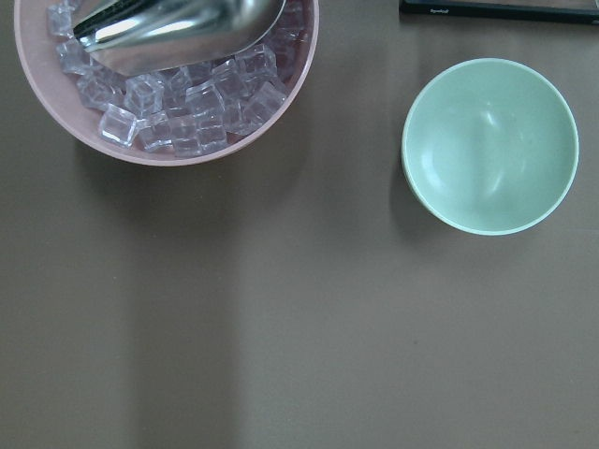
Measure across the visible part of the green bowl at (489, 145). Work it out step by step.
Real span: about 13.4 cm
Edge pixels: (489, 59), (489, 234)
Span in pixels = 234 - 59 = 175 px
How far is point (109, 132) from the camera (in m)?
0.31
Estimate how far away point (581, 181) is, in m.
0.39
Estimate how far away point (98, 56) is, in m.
0.30
